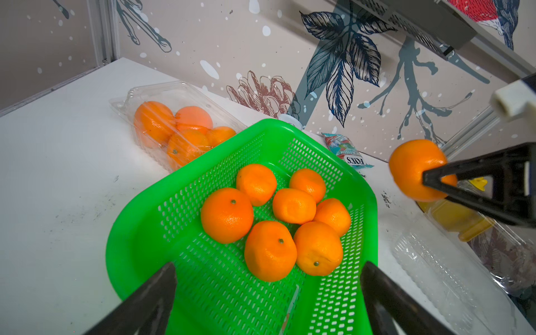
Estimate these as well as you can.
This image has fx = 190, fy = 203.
1. how far should the hand go to the side and up or down to be in front of the green tray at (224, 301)
(Unit: mm) Leave out the unit. Count left and down as positive.
54, 164
2. What's the along-axis gap between the gripper tips and the orange at (270, 248)? (Unit: mm) Leave out the unit.
111
3. how much left or right till im lined up with the orange at (270, 248)
(Unit: mm) Leave out the unit. Positive means left.
-5
4. What depth does the camera see the green tray at? (Unit: mm) Leave out the unit.
237
